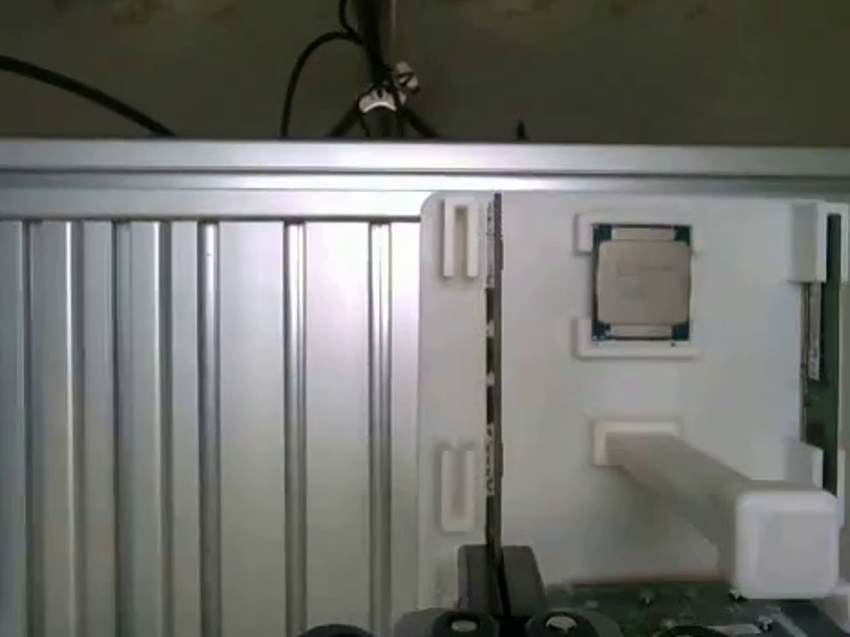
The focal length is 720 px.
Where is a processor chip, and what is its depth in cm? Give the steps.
Position in the image: (641, 261)
Endpoints: (642, 227), (642, 340)
Size in the image = 340 - 227 = 113 px
Physical size ≈ 5.1 cm
Distance from the camera = focal length × physical size / size in the image = 720 × 5.1 / 113 = 32.5 cm
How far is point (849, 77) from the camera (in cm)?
122.7
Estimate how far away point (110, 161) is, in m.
0.328
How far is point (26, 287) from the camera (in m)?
0.327
